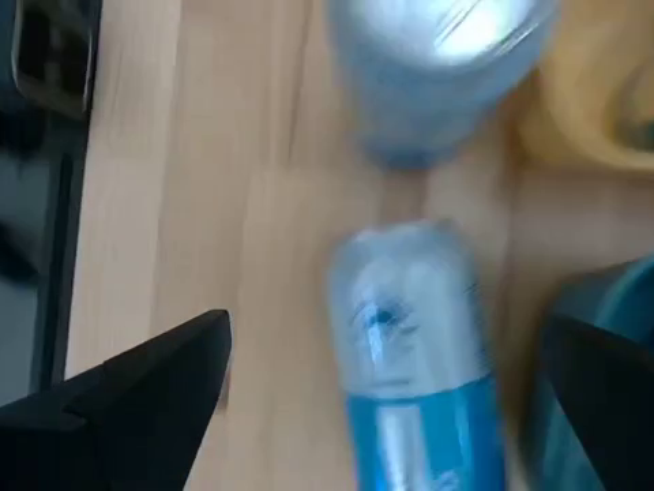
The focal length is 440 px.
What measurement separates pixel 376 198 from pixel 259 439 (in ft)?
0.465

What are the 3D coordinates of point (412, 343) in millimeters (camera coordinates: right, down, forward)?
(34, 39, 176)

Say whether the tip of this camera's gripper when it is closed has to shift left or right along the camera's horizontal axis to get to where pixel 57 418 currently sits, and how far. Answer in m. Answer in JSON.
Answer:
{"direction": "left", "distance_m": 0.049}

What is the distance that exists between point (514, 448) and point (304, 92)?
0.708ft

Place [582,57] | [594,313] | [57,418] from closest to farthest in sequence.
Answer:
[57,418] < [594,313] < [582,57]

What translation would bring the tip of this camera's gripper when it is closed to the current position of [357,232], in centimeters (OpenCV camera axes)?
(0.2, -2.6, 12.3)

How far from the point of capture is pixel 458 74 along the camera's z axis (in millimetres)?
112

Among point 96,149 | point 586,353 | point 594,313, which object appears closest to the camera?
point 586,353

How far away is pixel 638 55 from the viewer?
218 millimetres

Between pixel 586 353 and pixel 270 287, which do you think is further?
pixel 270 287

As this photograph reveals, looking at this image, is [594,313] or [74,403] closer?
[74,403]

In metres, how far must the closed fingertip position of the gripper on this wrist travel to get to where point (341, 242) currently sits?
0.125

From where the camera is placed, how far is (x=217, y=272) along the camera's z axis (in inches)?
9.37

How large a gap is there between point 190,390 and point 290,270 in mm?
150

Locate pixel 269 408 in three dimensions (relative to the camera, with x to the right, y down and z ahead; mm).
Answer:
(-30, 86, 234)

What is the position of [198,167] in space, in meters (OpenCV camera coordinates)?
(-0.069, -0.042, 0.240)

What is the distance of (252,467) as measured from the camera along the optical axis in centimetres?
23.4

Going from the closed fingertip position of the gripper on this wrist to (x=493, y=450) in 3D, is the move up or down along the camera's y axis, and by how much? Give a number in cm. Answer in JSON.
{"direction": "down", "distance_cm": 6.6}

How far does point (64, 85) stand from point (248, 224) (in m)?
0.111

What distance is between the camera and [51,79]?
0.212 metres

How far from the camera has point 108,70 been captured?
0.246 m

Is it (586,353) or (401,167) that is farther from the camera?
(401,167)

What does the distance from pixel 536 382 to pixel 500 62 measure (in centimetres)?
16.5

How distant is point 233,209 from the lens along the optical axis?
238 millimetres

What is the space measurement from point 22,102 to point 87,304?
0.106 meters

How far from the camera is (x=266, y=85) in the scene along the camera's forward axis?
0.238 metres

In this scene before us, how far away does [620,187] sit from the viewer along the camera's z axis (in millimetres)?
220
